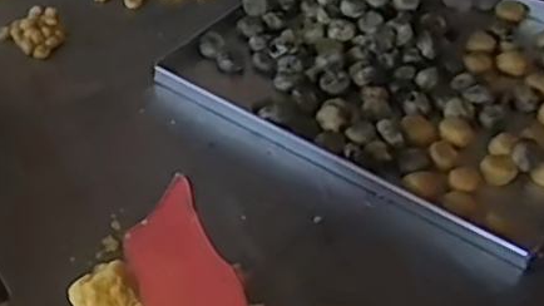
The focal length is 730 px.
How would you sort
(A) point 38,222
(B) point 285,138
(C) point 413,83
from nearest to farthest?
1. (A) point 38,222
2. (B) point 285,138
3. (C) point 413,83

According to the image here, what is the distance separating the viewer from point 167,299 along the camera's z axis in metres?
0.604

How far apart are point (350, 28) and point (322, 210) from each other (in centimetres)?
30.3

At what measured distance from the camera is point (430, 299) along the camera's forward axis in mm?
756

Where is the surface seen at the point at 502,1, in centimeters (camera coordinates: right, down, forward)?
(35.0, -23.3, 116.6)

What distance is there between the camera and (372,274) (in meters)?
0.775

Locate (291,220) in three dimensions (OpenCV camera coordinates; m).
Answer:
(0.020, 0.073, 0.816)

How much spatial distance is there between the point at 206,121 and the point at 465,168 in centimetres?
30.6

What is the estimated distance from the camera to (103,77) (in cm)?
96.0

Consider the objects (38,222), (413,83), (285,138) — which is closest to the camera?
(38,222)

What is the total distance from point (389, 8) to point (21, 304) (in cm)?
62.8

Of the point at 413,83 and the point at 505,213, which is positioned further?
the point at 413,83

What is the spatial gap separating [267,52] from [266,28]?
85 millimetres

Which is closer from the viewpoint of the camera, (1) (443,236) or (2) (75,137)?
(1) (443,236)

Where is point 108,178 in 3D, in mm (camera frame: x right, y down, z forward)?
(-189, 30, 839)

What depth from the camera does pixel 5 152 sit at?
0.866 metres

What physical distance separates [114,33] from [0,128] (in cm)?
22.6

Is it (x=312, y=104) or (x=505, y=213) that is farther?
(x=312, y=104)

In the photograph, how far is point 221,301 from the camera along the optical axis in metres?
0.541

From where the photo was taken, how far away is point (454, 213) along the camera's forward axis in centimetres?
81.9

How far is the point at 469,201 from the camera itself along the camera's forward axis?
2.767ft

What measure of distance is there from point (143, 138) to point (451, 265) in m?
0.375

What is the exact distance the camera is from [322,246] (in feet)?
2.631
